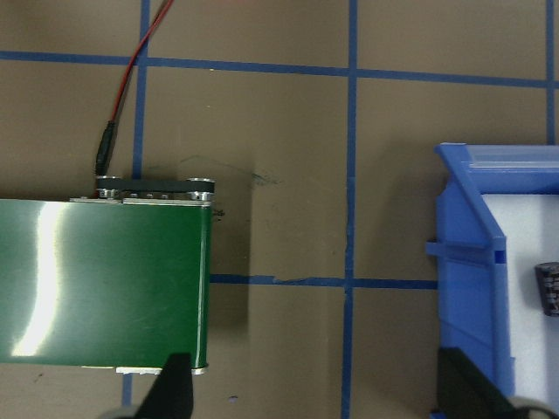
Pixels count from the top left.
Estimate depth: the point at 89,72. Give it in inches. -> 17.6 inches
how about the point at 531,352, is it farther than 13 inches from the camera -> yes
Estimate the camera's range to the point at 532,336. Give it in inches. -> 17.1 inches
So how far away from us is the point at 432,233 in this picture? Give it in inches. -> 18.1 inches
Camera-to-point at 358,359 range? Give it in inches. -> 17.7 inches
